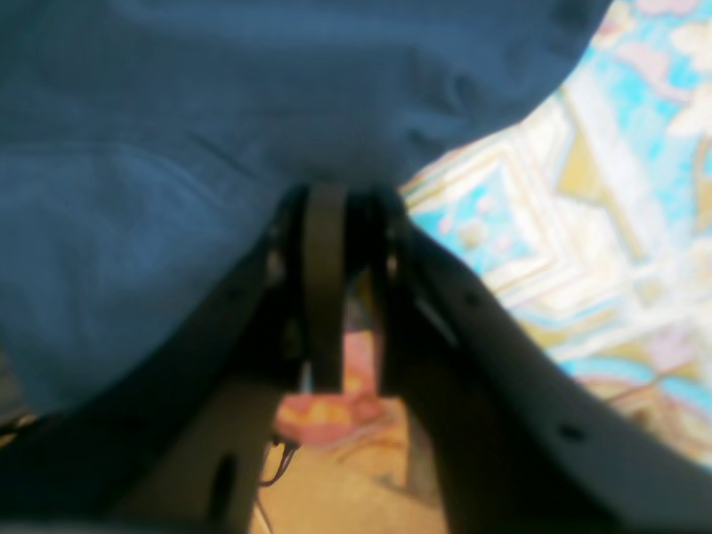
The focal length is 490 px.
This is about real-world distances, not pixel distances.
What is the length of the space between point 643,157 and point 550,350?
61 mm

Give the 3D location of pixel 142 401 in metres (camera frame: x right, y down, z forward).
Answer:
(-0.027, 0.017, 0.061)

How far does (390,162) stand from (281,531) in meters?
1.117

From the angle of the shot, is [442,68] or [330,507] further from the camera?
[330,507]

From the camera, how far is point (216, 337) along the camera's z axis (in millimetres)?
74

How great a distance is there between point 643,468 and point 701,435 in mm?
113

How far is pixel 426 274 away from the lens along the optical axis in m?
0.086

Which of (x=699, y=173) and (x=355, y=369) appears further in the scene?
(x=355, y=369)

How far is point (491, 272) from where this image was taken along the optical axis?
0.499 feet

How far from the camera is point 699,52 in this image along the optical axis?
12.8cm

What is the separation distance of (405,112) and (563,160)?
1.91 inches

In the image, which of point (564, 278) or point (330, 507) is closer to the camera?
point (564, 278)

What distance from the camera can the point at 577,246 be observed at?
0.471ft

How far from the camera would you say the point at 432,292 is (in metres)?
0.082

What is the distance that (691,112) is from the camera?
0.131m

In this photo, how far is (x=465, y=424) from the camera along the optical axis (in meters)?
0.073

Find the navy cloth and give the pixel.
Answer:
(134, 64)

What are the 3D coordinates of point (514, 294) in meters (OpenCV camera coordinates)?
(0.049, 0.008, 0.151)
